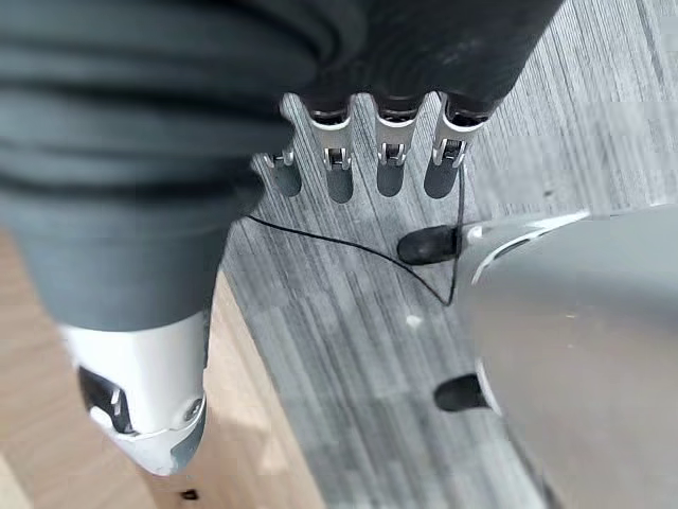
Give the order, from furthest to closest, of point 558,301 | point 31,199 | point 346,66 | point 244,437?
point 244,437 → point 558,301 → point 346,66 → point 31,199

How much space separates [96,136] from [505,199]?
666 millimetres

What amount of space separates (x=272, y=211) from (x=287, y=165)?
1.814 feet

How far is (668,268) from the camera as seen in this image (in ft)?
0.380

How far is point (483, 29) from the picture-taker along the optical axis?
0.064m

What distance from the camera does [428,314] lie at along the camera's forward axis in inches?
25.62

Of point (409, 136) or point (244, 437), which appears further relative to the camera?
point (244, 437)

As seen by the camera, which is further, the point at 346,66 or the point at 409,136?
the point at 409,136

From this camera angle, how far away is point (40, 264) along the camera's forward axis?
4.4 cm

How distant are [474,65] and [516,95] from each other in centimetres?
62.6

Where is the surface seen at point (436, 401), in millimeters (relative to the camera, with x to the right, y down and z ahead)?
(233, 262, 670)

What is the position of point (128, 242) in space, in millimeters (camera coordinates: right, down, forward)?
(-24, -3, 43)

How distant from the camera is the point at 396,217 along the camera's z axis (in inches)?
25.15

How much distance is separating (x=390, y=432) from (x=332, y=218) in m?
0.459

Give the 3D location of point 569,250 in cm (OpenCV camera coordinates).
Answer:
(12.1, -0.9, 16.3)

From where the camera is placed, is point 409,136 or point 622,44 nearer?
point 409,136

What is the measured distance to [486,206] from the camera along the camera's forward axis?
601 mm

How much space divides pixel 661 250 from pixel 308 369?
65.5 cm

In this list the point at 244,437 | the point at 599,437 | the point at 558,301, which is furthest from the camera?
the point at 244,437

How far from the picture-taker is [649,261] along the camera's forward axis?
12.4 cm

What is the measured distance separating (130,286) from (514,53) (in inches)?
3.56

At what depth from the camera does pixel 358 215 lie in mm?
654

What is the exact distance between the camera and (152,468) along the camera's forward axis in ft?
0.232
